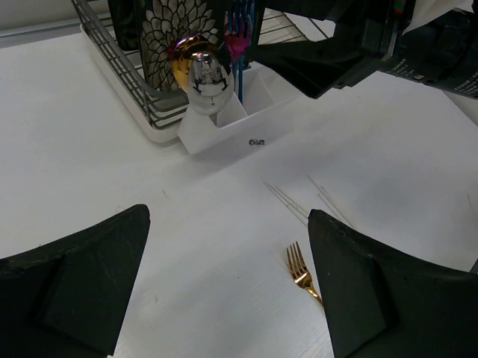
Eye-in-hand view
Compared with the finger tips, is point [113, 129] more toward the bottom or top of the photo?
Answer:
Point [113, 129] is closer to the top edge than the finger tips.
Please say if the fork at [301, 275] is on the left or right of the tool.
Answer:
Easy: right.
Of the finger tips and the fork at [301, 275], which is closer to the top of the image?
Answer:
The finger tips are nearer the top of the image than the fork at [301, 275].
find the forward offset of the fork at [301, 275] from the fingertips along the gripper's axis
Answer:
Close to 0.075 m.
